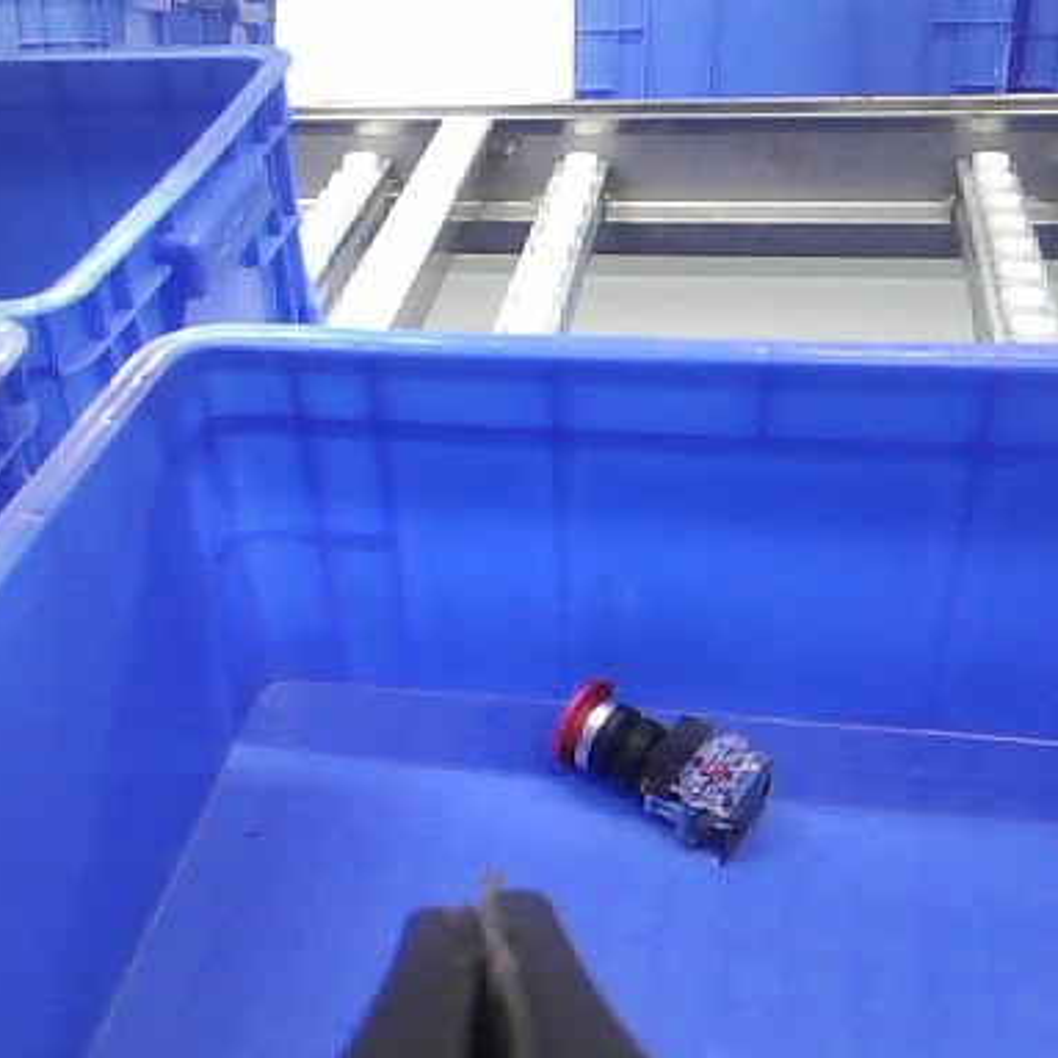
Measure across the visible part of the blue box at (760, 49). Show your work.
Real size ≈ 41.2 cm
Opposite edges: (578, 49), (1009, 49)
Apparent size = 1009 − 578 = 431 px
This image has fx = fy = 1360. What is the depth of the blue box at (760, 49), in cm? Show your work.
Depth = focal length × real size ÷ apparent size = 1360 × 41.2 ÷ 431 = 130.0 cm
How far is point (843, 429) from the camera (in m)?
0.449
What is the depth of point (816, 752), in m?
0.520
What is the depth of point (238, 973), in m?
0.460
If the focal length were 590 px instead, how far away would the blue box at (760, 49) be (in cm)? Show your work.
Depth = focal length × real size ÷ apparent size = 590 × 41.2 ÷ 431 = 56.4 cm
